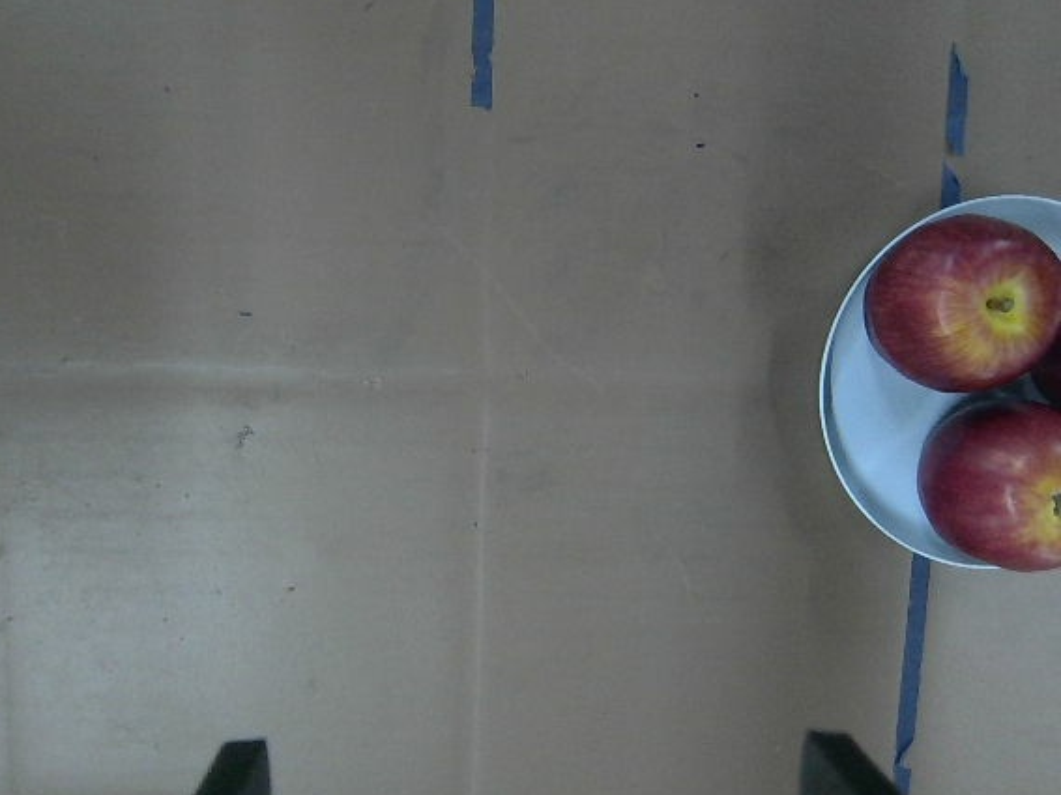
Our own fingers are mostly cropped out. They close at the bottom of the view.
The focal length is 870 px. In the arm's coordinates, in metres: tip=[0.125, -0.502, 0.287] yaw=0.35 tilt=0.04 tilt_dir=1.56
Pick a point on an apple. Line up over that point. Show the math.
Apple: at (962, 302)
Going straight down, the gripper lands at: (484, 527)
Offset right in the image ≈ 0.204 m
Offset up in the image ≈ 0.104 m
Image right, in the arm's axes = (cos(yaw), sin(yaw)) = (cos(0.35), sin(0.35)) = (0.939, 0.343)
Image up, in the arm's axes = (-sin(yaw), cos(yaw)) = (-0.343, 0.939)
Move = offset right × image right + offset up × image up = 0.204 × (0.939, 0.343) + 0.104 × (-0.343, 0.939) = (0.156, 0.168) m
Goal = tip + move = (0.125, -0.502) + (0.156, 0.168) = (0.281, -0.334) m
Length of the move = √(0.156² + 0.168²) = 0.229 m
Lined up already (within 0.02 m)? 0.229 ≥ 0.02, so no
